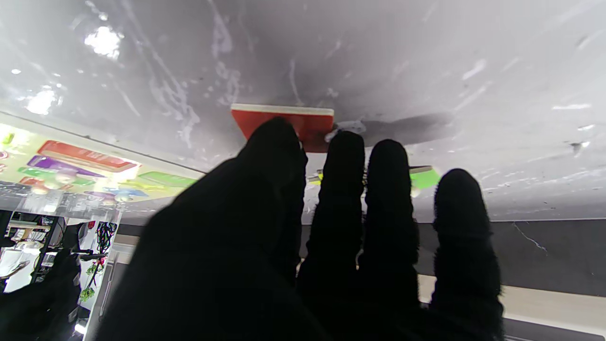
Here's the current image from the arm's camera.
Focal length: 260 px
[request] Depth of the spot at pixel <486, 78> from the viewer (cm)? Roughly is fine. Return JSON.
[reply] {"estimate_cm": 8}
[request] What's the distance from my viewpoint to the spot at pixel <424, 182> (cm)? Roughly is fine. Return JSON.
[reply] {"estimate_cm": 18}
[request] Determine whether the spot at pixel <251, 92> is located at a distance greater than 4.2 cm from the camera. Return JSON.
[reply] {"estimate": true}
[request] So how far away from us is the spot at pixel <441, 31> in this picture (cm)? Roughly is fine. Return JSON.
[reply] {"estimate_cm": 7}
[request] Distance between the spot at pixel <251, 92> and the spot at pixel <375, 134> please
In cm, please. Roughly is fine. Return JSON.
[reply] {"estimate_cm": 6}
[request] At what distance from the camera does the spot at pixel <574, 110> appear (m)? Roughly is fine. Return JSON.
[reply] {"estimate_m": 0.10}
